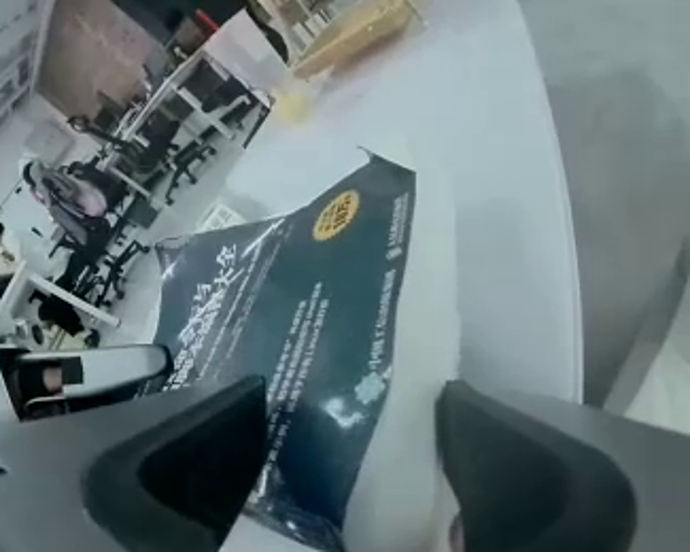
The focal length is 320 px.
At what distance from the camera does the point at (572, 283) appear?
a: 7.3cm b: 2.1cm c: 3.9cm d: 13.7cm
d
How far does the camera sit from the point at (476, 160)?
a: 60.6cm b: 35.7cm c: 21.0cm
c
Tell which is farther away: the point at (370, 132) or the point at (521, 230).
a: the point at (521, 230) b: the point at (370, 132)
b
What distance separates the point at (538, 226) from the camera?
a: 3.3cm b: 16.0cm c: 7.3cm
b
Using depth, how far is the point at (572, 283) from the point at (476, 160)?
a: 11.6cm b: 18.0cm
a
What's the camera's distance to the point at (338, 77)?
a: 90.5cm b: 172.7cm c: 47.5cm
c
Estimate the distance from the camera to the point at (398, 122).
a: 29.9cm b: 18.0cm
a
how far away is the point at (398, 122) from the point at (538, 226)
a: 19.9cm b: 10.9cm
a
